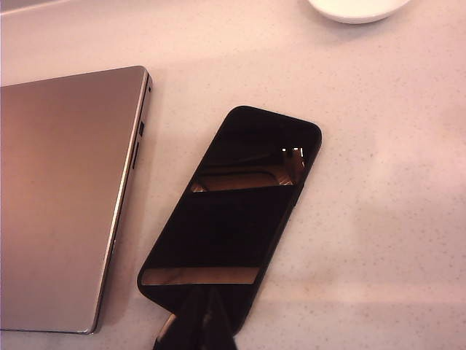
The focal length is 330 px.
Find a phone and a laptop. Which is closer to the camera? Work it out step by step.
Phone: pixel (233, 218), depth ≈ 23.5 cm
Laptop: pixel (65, 189), depth ≈ 26.7 cm
Compare the depths: 23.5 < 26.7
Closer to the camera: phone
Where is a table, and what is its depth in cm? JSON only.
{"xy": [394, 189], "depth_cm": 22.9}
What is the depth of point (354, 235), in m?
0.22
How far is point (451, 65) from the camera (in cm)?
26.4
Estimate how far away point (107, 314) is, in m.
0.23
